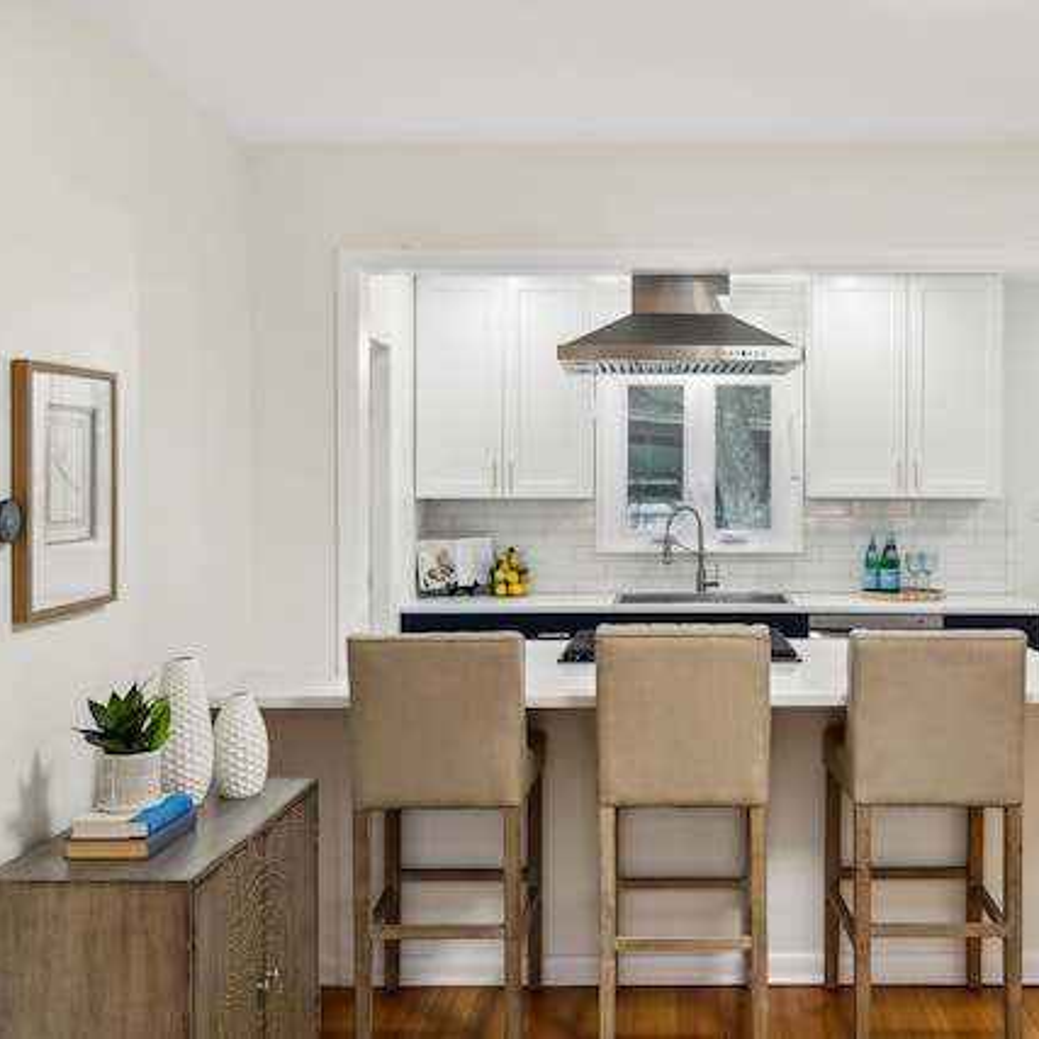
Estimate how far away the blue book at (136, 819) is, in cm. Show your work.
Endpoints: (70, 835), (196, 804)
Real size ~ 25.0 cm
Apparent size = sqrt((196 - 70)**2 + (835 - 804)**2) = 130 px
Focal length ~ 1210 px
Depth = focal length * real size / apparent size = 1210 * 25.0 / 130 = 232.7 cm
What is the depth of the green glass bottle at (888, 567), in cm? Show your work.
Endpoints: (890, 534), (890, 592)
Real size ~ 26.4 cm
Apparent size = 592 - 534 = 58 px
Depth = focal length * real size / apparent size = 1210 * 26.4 / 58 = 550.8 cm
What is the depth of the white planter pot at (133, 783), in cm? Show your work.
Endpoints: (96, 783), (162, 783)
Real size ~ 13.2 cm
Apparent size = 162 - 96 = 66 px
Depth = focal length * real size / apparent size = 1210 * 13.2 / 66 = 242.0 cm
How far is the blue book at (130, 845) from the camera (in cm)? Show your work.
Endpoints: (63, 855), (194, 826)
Real size ~ 25.7 cm
Apparent size = sqrt((194 - 63)**2 + (855 - 826)**2) = 134 px
Depth = focal length * real size / apparent size = 1210 * 25.7 / 134 = 232.1 cm
